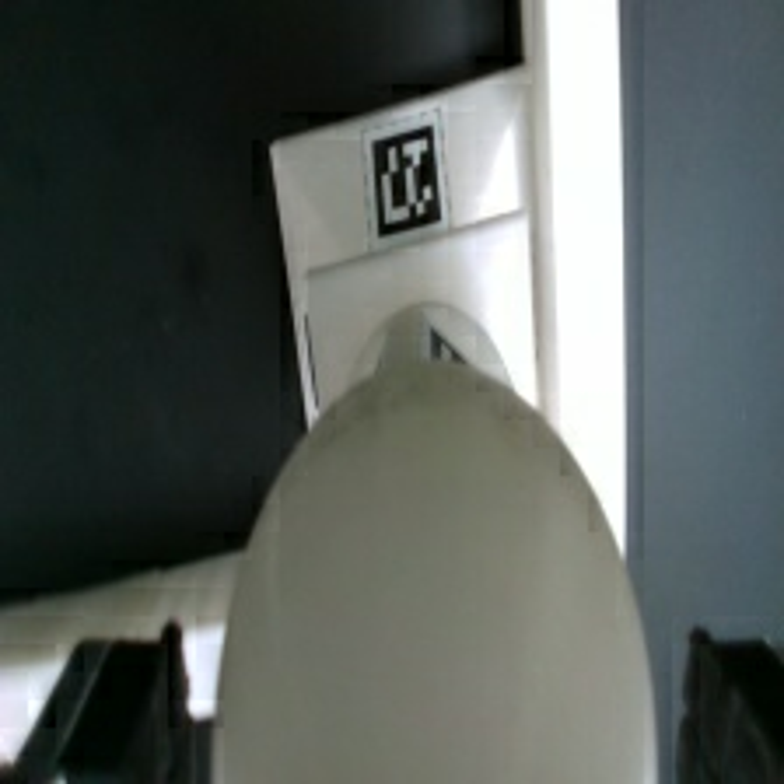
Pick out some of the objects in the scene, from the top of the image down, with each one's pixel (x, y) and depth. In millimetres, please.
white box: [404, 204], 174 mm
white oval object: [432, 589], 69 mm

